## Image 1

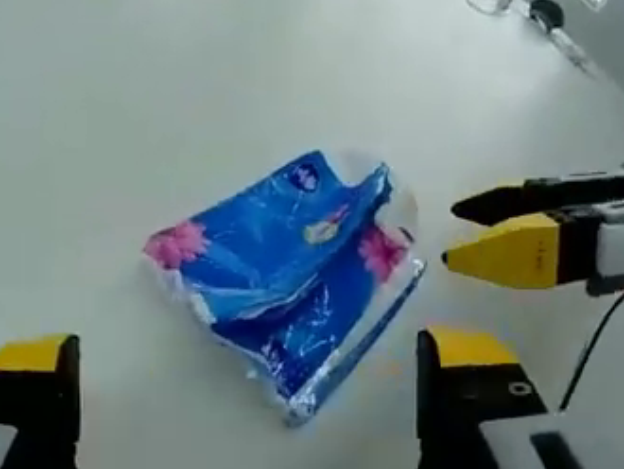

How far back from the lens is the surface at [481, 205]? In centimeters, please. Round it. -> 23 cm
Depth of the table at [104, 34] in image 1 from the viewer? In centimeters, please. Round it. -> 26 cm
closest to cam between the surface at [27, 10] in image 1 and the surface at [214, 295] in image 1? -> the surface at [214, 295] in image 1
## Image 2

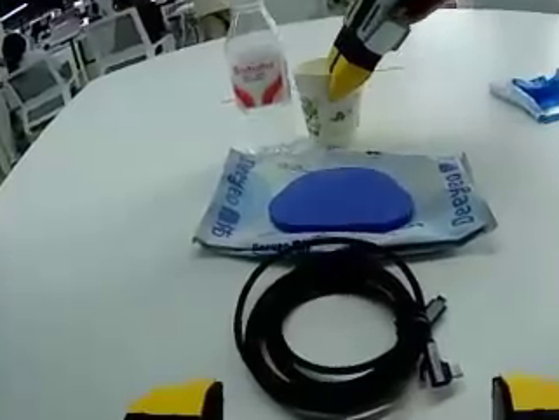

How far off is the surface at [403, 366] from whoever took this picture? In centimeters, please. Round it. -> 16 cm
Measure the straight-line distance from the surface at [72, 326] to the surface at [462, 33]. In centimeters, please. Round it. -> 91 cm
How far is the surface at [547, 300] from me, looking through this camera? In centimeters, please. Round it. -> 18 cm
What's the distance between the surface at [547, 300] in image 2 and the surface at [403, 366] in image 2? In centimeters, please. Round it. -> 11 cm
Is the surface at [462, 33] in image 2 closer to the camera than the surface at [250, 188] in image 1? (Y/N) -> N
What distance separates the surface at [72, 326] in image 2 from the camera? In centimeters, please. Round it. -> 25 cm
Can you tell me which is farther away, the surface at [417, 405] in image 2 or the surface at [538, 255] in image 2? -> the surface at [538, 255] in image 2
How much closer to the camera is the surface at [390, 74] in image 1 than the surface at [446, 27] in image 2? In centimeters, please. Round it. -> 43 cm
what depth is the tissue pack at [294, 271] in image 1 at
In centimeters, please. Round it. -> 18 cm
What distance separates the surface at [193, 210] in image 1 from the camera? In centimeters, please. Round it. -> 21 cm
